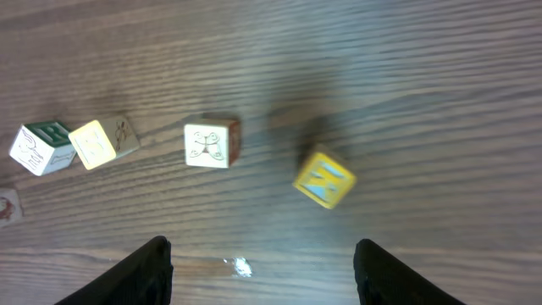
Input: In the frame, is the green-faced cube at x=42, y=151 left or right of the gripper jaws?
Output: left
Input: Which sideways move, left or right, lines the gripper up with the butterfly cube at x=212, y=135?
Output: left
